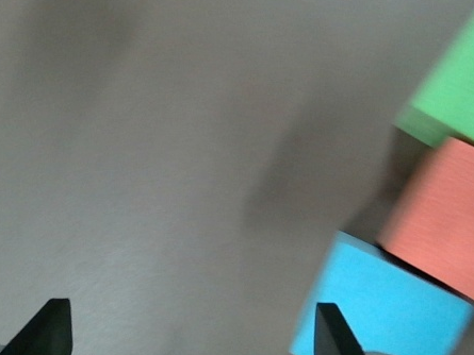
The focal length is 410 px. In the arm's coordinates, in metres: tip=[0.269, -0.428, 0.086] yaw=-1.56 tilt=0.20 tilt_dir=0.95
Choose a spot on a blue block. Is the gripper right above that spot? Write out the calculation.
Blue block: pixel (385, 318)
Going straight down, the gripper lands at: (228, 270)
Gap right in the image ≈ 0.081 m
Gap up in the image ≈ -0.009 m
Image right, in the arm's axes = (cos(yaw), sin(yaw)) = (cos(-1.56), sin(-1.56)) = (0.011, -1.000)
Image up, in the arm's axes = (-sin(yaw), cos(yaw)) = (1.000, 0.011)
Move = gap right * image right + gap up * image up = 0.081 * (0.011, -1.000) + (-0.009) * (1.000, 0.011) = (-0.008, -0.081) m
Target = tip + move = (0.269, -0.428) + (-0.008, -0.081) = (0.261, -0.509) m
Length of the move = sqrt((-0.008)^2 + (-0.081)^2) = 0.081 m
Lined up (within 0.02 m)? 0.081 >= 0.02, so no
